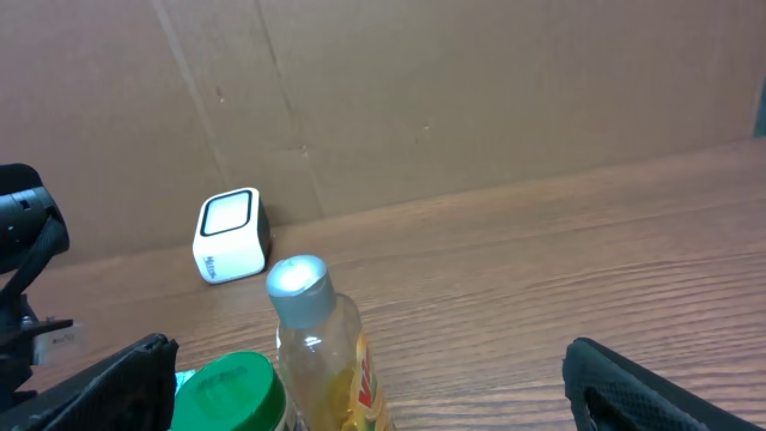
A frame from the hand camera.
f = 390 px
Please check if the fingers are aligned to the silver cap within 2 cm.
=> No.
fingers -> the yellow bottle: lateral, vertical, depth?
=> Left 2.7 cm, down 7.4 cm and forward 7.4 cm.
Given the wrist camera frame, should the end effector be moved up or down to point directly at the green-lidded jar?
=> Down.
